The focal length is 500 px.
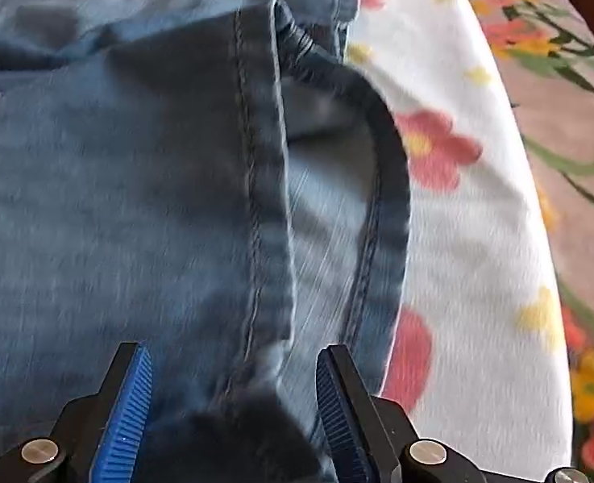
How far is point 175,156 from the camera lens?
166 millimetres

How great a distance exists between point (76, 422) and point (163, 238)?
78mm

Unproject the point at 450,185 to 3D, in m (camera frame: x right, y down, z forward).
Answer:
(0.059, -0.021, 0.185)

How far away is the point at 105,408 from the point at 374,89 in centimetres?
15.5

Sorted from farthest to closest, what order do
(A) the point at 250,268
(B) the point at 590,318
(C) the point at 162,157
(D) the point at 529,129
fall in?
1. (D) the point at 529,129
2. (B) the point at 590,318
3. (C) the point at 162,157
4. (A) the point at 250,268

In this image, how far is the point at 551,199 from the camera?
516 millimetres

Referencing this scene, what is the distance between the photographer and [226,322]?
0.433 ft

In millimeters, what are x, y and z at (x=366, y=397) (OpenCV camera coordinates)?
(14, 30, 92)

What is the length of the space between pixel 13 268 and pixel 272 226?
86 mm

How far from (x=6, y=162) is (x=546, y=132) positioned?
63.3 cm

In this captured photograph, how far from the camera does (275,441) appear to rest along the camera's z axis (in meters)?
0.116

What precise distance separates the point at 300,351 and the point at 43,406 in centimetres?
7.3

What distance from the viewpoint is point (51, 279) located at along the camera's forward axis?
0.141 metres

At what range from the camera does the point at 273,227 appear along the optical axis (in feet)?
0.483

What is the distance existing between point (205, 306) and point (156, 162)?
5.9 cm

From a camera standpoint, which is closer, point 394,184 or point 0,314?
point 0,314

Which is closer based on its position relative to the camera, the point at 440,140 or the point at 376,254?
the point at 376,254

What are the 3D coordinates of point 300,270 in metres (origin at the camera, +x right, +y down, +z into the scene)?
(0.001, 0.009, 0.151)

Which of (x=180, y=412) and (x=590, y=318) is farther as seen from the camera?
(x=590, y=318)

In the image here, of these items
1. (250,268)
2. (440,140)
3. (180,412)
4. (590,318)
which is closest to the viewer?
(180,412)

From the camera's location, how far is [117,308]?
136 mm

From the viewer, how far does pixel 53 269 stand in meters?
0.143

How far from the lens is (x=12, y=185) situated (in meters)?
0.159
